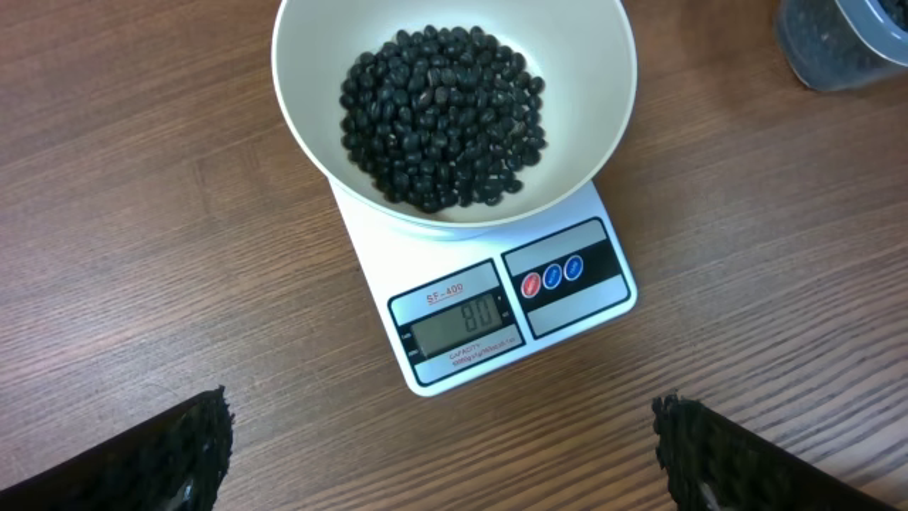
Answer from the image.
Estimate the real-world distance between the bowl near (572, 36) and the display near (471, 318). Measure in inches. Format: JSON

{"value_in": 6.6}

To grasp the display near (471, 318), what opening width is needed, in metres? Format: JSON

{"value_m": 0.020}

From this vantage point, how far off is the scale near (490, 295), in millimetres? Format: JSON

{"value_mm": 274}

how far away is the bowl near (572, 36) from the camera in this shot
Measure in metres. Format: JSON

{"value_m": 0.251}

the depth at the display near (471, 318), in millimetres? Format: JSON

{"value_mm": 272}

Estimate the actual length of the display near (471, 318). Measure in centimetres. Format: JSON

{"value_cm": 5.2}

